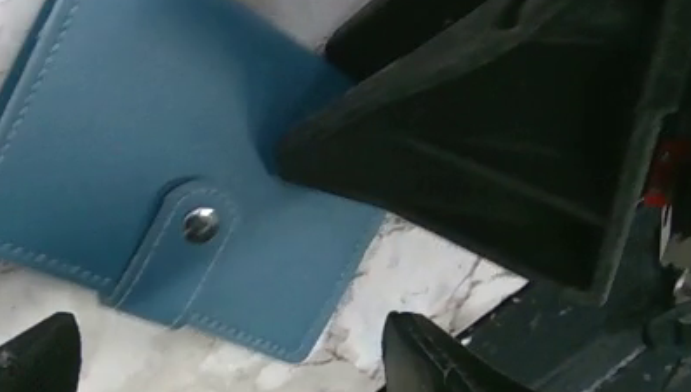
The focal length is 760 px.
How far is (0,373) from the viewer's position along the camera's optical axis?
101 millimetres

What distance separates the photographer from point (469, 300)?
0.27m

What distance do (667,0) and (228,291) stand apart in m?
0.13

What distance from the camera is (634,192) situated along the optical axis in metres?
0.14

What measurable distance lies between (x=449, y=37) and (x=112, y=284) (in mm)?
98

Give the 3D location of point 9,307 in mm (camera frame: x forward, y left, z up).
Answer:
(185, 86, -29)

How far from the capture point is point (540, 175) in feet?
0.52

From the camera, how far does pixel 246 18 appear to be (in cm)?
18.3

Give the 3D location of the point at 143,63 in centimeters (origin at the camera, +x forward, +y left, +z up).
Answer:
(17.2, 4.7, 3.0)

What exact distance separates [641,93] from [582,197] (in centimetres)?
3.2

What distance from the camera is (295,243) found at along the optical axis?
0.683ft

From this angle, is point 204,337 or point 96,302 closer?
point 96,302

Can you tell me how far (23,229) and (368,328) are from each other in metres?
0.12

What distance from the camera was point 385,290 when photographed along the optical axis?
251 millimetres

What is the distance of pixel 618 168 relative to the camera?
0.14m

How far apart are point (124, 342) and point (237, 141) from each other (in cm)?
6.6

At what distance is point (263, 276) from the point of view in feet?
0.68

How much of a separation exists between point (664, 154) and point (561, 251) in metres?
0.03

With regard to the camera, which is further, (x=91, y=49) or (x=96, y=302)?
(x=96, y=302)

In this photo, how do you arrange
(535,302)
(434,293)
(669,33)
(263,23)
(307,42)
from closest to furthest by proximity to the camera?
(669,33), (263,23), (307,42), (434,293), (535,302)

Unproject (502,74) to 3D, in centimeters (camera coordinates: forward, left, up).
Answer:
(14.6, -2.9, 2.3)

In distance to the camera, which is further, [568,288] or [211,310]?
[211,310]

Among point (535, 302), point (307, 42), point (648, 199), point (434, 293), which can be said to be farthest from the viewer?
point (535, 302)
